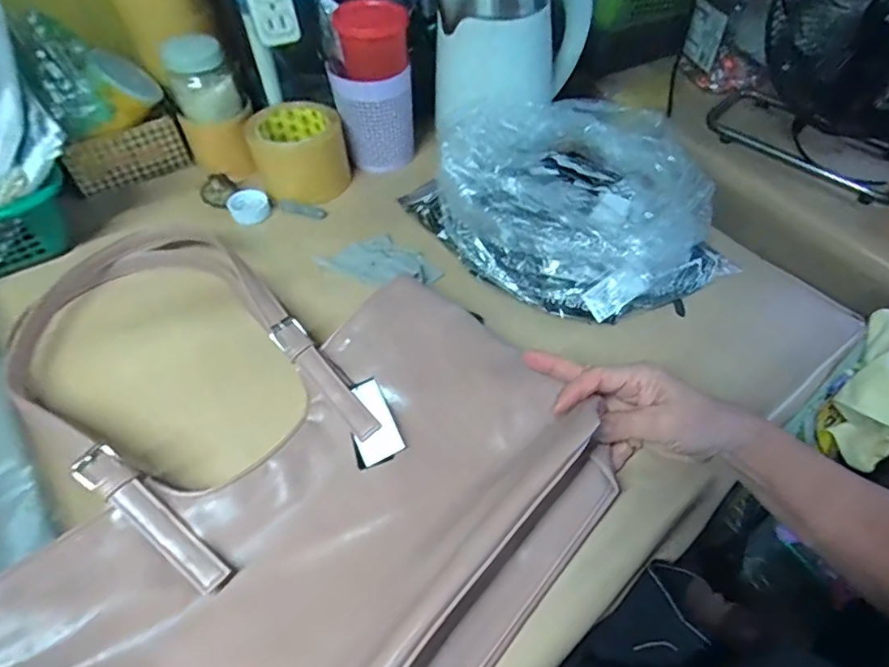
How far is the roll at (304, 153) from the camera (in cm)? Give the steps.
Edge pixels: (250, 153), (347, 153)
Real size ≈ 11.3 cm
Apparent size = 347 - 250 = 97 px
Focal length ≈ 550 px
Depth = focal length × real size / apparent size = 550 × 11.3 / 97 = 64.1 cm
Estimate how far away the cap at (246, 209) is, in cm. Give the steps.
Edge pixels: (226, 207), (272, 207)
Real size ≈ 5.1 cm
Apparent size = 272 - 226 = 46 px
Depth = focal length × real size / apparent size = 550 × 5.1 / 46 = 61.0 cm
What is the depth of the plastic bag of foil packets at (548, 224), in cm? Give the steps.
Edge pixels: (400, 201), (712, 201)
Real size ≈ 32.0 cm
Apparent size = 712 - 400 = 312 px
Depth = focal length × real size / apparent size = 550 × 32.0 / 312 = 56.4 cm
